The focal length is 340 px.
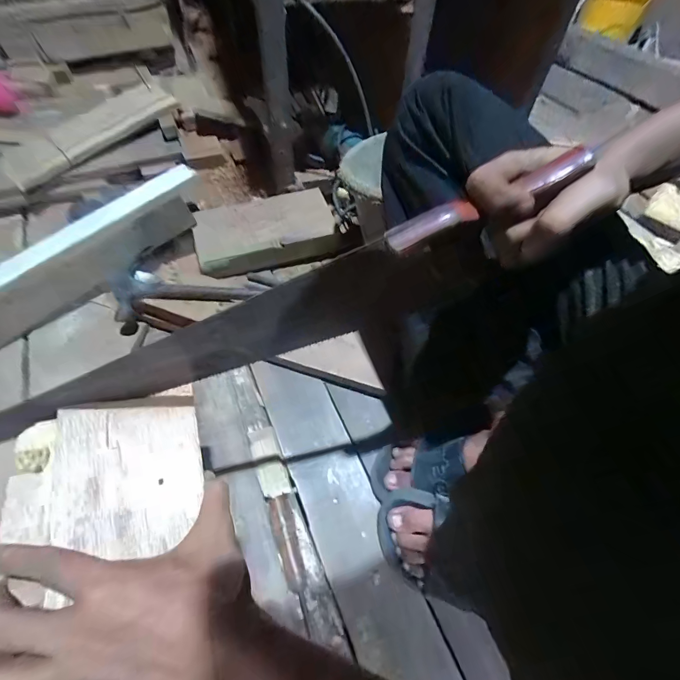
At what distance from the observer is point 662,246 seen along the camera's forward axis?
2.114ft

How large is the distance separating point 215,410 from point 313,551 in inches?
9.60

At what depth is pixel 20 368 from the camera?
0.586 m

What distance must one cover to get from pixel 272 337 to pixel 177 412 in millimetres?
118

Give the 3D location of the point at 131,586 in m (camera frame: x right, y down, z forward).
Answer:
(-0.127, 0.150, 0.208)

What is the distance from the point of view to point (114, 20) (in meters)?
0.988

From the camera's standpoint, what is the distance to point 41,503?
24.8 centimetres

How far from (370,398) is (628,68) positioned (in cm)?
192.1

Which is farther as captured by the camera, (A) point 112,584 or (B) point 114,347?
(B) point 114,347

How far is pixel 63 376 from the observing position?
580 millimetres

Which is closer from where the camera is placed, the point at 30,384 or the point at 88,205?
the point at 30,384

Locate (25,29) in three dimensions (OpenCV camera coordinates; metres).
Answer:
(-0.849, -0.837, 0.922)

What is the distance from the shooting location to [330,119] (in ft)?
3.409

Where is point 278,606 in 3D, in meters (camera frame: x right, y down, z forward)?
(-0.073, 0.317, 0.407)

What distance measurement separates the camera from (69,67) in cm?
92.5

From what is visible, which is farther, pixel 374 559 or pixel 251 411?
pixel 251 411

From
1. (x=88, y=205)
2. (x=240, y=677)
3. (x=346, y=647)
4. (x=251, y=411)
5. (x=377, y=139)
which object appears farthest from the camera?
(x=88, y=205)

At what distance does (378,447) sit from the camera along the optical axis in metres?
0.521

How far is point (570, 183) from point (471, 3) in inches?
24.33

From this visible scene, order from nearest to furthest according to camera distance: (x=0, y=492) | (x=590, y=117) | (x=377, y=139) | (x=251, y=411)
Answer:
(x=0, y=492) < (x=251, y=411) < (x=377, y=139) < (x=590, y=117)

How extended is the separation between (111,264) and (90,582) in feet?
1.908

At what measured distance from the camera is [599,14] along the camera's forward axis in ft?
4.488

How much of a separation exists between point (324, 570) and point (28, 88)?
1.283 metres
